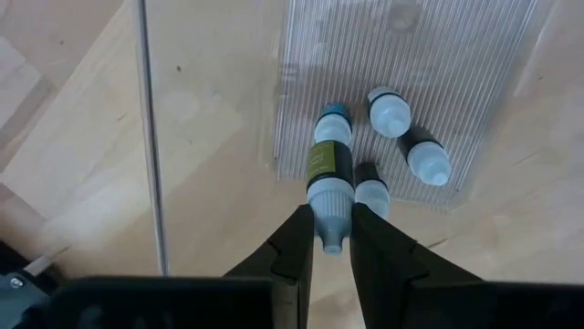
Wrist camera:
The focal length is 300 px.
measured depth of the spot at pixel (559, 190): 178 mm
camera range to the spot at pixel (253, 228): 217 mm
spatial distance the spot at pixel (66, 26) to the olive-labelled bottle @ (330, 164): 186 mm
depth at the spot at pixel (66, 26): 177 mm
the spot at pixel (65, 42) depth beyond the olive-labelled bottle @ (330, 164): 68 mm
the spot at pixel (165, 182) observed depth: 212 mm
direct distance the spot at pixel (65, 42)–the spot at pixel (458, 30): 229 mm
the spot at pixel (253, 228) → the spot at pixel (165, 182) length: 71 mm
